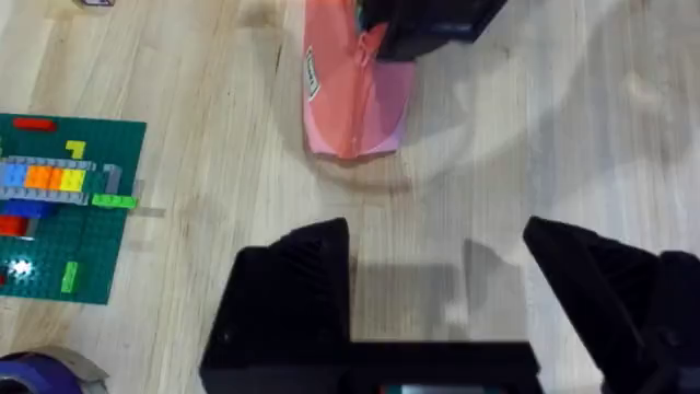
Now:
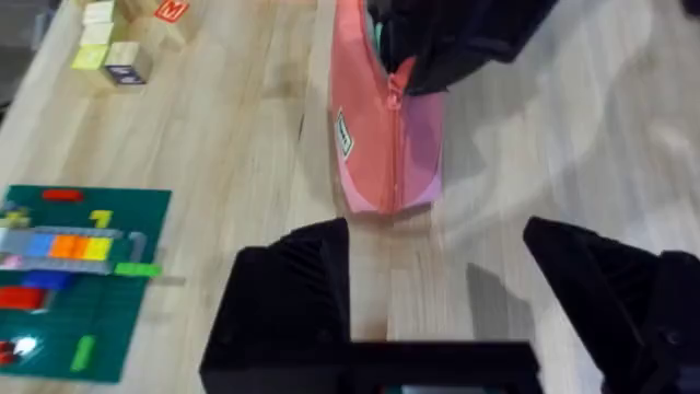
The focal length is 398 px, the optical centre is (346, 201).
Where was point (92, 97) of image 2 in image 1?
[56, 18]
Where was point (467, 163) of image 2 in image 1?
[445, 102]
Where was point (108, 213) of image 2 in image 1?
[83, 144]
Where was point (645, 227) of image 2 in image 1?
[615, 175]
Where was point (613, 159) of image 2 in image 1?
[590, 102]
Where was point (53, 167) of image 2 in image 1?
[22, 94]
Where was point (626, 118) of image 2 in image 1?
[610, 60]
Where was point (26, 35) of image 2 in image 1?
out of view
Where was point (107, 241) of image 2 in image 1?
[81, 173]
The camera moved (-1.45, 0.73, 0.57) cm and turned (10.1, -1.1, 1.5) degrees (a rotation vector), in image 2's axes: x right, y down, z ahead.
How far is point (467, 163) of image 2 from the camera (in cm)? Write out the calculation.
Match in image 1: (445, 102)
Lens distortion: small
Corrected for the turn = (445, 102) rotated by (-10.1, 1.1, -1.5) degrees = (449, 171)
Disparity in x = 449 - 467 = -18 px
Pixels from centre = 449 - 346 = 103 px
Depth = (focal length × move right - pixels from centre × move ahead) / disparity = (398 × (-1.45) - 103 × 0.57) / (-18) = (-577.1 - 58.71) / (-18) = -635.81 / (-18) = 35.3 cm
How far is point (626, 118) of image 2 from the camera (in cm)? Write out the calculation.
Match in image 1: (610, 60)
Lens distortion: small
Corrected for the turn = (610, 60) rotated by (-10.1, 1.1, -1.5) degrees = (606, 127)
Disparity in x = 606 - 626 = -20 px
Pixels from centre = 606 - 346 = 260 px
Depth = (focal length × move right - pixels from centre × move ahead) / disparity = (398 × (-1.45) - 260 × 0.57) / (-20) = (-577.1 - 148.2) / (-20) = -725.3 / (-20) = 36.3 cm
